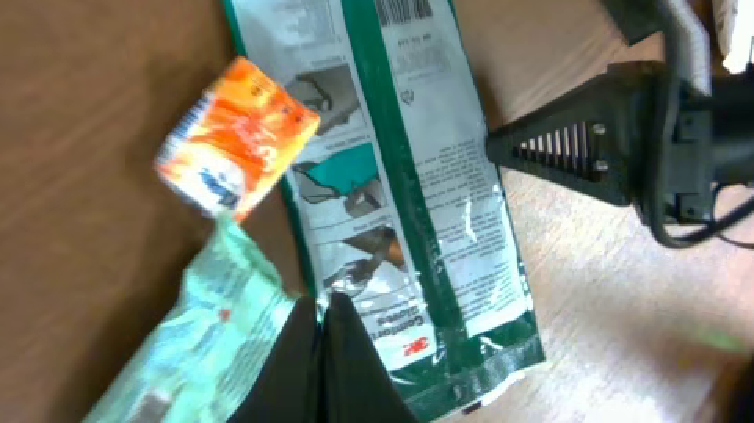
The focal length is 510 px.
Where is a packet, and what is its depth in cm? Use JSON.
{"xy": [240, 135], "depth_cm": 25.5}
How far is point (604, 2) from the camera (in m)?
0.256
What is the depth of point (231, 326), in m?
0.249
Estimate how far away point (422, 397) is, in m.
0.302
